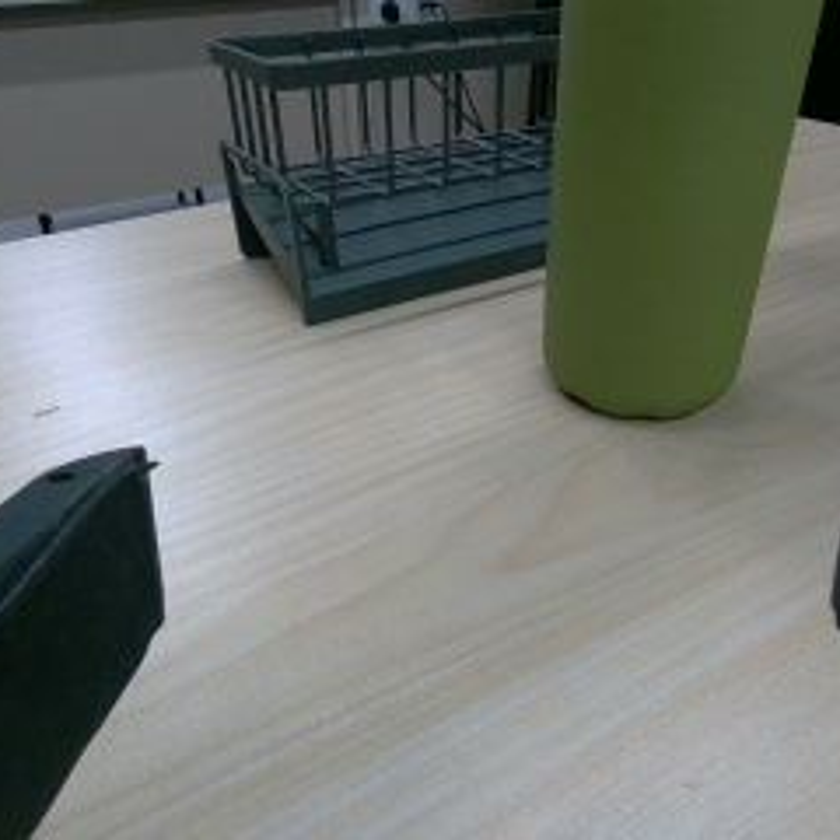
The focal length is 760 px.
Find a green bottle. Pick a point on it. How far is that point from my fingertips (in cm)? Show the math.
Where the fingertips would meet: pixel (501, 470), depth ≈ 11.4 cm
Green bottle: pixel (680, 68), depth ≈ 19.5 cm
Ahead = object depth - fingertip depth = 19.5 - 11.4 = 8.1 cm
Right of the fingertips ≈ 5.3 cm
Down from the fingertips ≈ -9.8 cm
Distance = √(ahead² + right² + down²) = √(8.1² + 5.3² + (-9.8)²) = 13.8 cm
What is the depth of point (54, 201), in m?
1.45
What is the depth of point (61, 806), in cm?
14.8
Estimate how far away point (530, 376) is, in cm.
28.7
